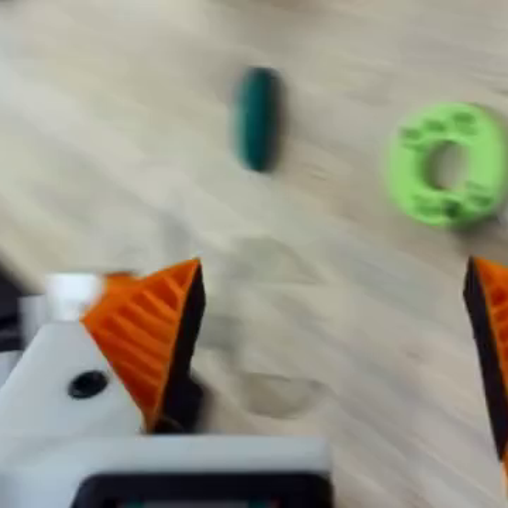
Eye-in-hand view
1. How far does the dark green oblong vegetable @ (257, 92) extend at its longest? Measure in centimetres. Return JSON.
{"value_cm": 8.7}
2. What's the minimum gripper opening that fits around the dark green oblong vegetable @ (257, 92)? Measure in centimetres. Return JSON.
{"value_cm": 3.6}
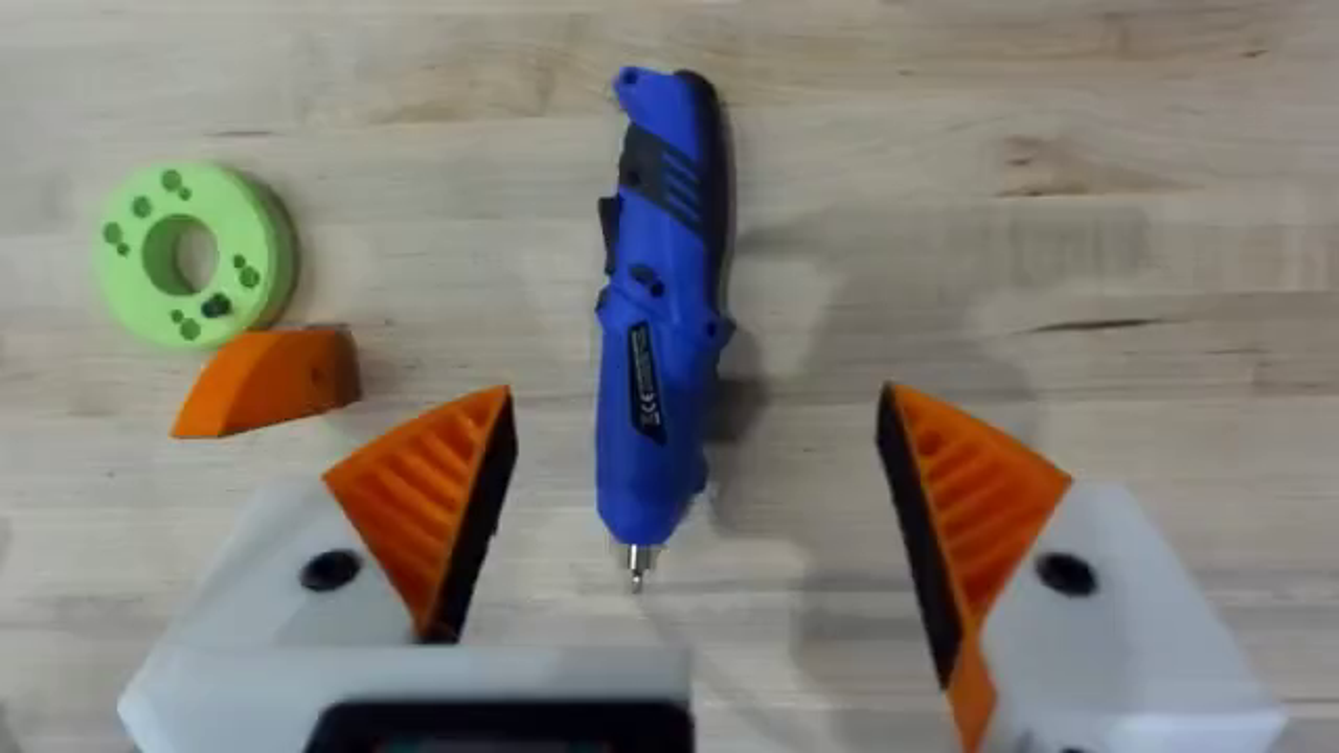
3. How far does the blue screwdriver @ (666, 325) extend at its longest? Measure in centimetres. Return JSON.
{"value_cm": 19.6}
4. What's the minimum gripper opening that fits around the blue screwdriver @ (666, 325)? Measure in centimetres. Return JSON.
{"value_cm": 5.6}
